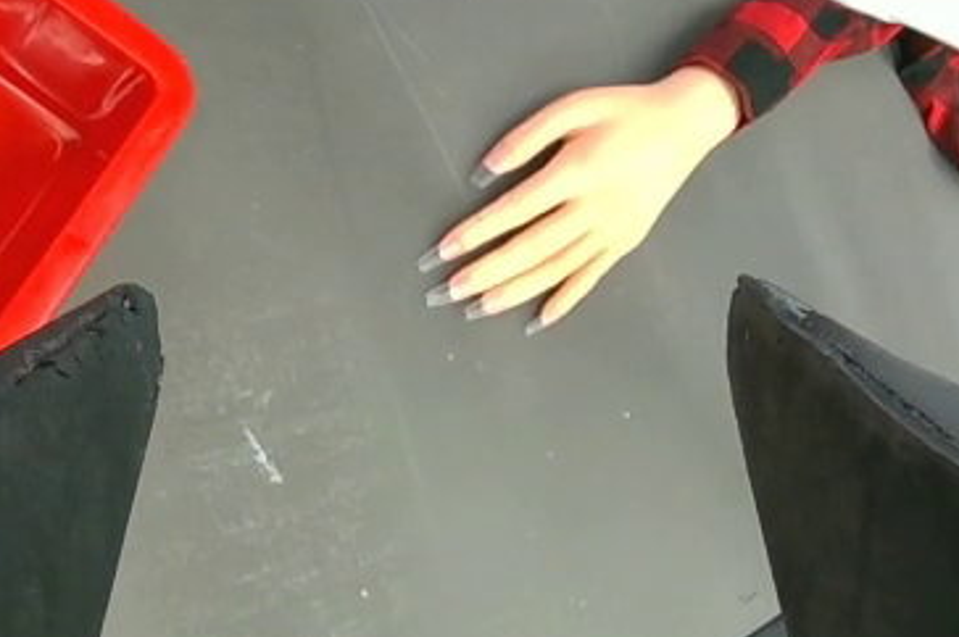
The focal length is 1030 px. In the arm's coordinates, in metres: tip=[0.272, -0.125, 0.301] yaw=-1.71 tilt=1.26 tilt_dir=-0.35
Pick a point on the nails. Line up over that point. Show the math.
Nails: at (438, 256)
Where the gripper would land: (34, 434)
Offset right in the image ≈ 0.173 m
Offset up in the image ≈ 0.090 m
Image right, in the arm's axes = (cos(yaw), sin(yaw)) = (cos(-1.71), sin(-1.71)) = (-0.139, -0.990)
Image up, in the arm's axes = (-sin(yaw), cos(yaw)) = (0.990, -0.139)
Move = offset right · image right + offset up · image up = 0.173 · (-0.139, -0.990) + 0.090 · (0.990, -0.139) = (0.065, -0.184) m
Goal = tip + move = (0.272, -0.125) + (0.065, -0.184) = (0.337, -0.309) m
Distance to move = √(0.065² + (-0.184)²) = 0.195 m
Lined up before the move (within 0.02 m)? 0.195 ≥ 0.02, so no
